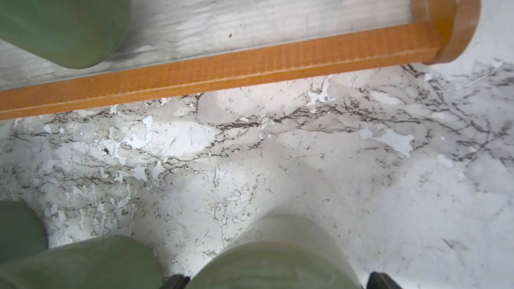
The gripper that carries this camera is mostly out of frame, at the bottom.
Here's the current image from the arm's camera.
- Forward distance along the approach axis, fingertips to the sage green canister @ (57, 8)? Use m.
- 0.071m ahead.
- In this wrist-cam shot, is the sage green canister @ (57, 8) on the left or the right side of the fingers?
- Looks like left.
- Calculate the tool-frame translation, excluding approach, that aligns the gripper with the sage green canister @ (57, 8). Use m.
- The gripper should go 0.112m left and 0.102m up.
